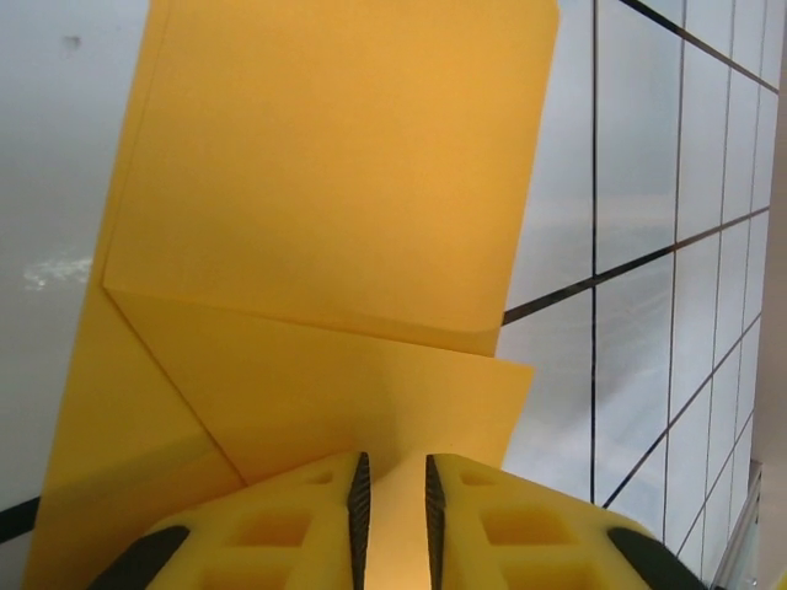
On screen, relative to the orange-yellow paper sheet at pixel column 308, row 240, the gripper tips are lower.
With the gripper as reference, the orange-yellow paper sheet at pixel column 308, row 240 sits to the left.
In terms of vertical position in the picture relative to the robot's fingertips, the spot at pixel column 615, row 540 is further down.
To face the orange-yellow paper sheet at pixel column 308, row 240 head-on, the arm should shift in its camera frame up.
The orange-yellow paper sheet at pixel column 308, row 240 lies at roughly 87 mm from the camera.
